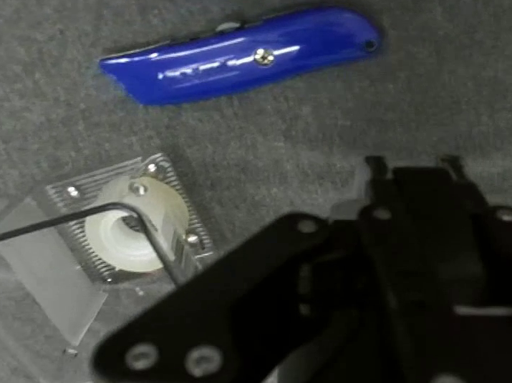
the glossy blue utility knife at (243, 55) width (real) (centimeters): 3.1
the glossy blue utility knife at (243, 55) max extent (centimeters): 13.3
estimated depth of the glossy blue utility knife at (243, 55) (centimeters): 25.9
